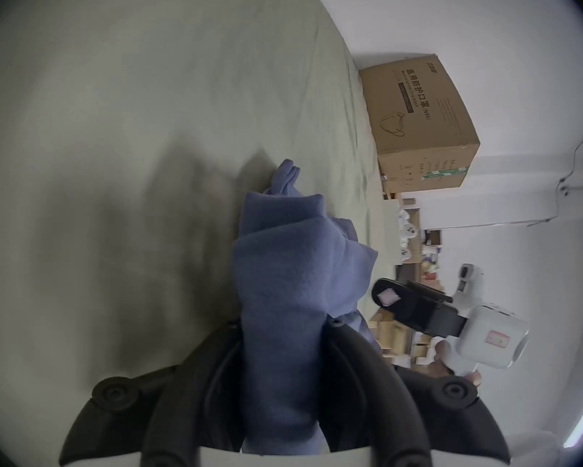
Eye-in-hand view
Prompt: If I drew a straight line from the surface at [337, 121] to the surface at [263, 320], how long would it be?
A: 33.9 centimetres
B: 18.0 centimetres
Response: A

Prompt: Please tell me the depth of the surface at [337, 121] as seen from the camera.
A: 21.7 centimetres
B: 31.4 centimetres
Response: B

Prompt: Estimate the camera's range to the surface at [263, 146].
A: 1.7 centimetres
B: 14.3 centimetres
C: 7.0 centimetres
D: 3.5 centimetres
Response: B

